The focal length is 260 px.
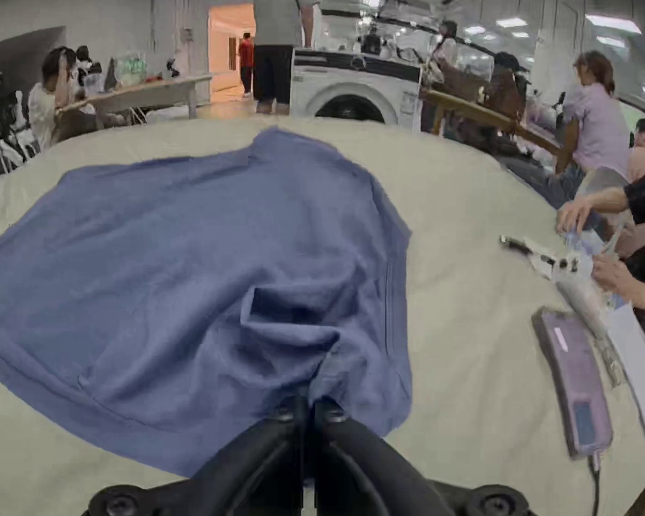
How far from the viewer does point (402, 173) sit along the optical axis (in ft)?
1.55

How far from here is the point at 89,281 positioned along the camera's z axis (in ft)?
0.60

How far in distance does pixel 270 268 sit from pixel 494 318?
0.724ft

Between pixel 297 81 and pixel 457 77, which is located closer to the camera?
pixel 297 81

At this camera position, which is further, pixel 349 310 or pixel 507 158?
pixel 507 158

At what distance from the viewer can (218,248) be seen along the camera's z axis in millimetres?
236

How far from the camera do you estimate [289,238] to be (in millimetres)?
261

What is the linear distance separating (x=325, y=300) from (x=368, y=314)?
0.113ft

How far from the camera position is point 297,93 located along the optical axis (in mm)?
1096

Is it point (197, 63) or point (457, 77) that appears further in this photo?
point (197, 63)

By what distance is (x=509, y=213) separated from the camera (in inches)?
16.81

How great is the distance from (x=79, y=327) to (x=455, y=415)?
0.30 m

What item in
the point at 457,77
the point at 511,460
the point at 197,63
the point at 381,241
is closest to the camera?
the point at 511,460

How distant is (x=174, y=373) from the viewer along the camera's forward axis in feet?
0.47

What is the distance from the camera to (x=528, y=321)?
22.3 centimetres

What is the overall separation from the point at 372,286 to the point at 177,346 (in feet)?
0.52

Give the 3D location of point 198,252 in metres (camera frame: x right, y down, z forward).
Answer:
(-0.116, -0.007, 0.229)

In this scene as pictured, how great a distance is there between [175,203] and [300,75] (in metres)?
1.08

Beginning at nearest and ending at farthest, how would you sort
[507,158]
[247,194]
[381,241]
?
[381,241] < [247,194] < [507,158]

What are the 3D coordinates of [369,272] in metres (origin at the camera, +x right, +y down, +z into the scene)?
(0.043, 0.012, 0.237)

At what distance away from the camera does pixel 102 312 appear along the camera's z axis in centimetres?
16.6

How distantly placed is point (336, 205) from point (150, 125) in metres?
0.98

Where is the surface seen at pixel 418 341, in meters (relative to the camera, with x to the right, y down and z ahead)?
(0.078, 0.066, 0.197)
